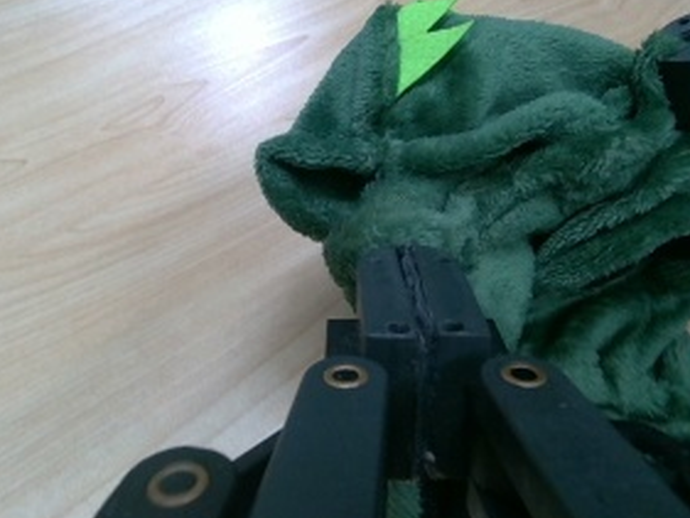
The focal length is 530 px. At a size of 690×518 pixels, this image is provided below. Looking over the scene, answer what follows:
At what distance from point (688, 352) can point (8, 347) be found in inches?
10.16

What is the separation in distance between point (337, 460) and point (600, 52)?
0.476ft

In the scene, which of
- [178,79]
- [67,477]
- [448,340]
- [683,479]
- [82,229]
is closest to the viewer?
[683,479]

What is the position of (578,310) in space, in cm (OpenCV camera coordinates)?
(7.9, 1.8, 17.9)

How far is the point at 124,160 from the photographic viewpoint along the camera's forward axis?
25.4 cm

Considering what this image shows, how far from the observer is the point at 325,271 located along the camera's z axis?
0.755 feet

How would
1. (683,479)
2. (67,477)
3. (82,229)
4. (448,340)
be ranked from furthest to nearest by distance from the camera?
(82,229)
(67,477)
(448,340)
(683,479)

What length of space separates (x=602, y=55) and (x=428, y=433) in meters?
0.126

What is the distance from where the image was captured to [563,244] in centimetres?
14.7

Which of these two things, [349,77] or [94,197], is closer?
[349,77]

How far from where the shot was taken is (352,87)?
0.481 feet

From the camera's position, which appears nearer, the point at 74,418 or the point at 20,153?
the point at 74,418

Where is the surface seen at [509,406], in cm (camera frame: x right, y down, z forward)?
(2.0, 1.8, 6.5)

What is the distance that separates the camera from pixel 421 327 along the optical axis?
0.271ft

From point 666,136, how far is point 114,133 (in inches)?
9.30

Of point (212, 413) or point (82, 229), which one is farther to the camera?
point (82, 229)

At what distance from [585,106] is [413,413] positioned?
4.03 inches

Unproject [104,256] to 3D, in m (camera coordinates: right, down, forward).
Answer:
(-0.101, -0.001, 0.225)

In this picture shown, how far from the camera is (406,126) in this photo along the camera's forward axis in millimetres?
139

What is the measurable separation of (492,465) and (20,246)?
22.0 cm

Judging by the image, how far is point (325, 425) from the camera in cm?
6.2

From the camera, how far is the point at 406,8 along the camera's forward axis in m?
0.165

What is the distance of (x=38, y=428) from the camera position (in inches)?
7.26
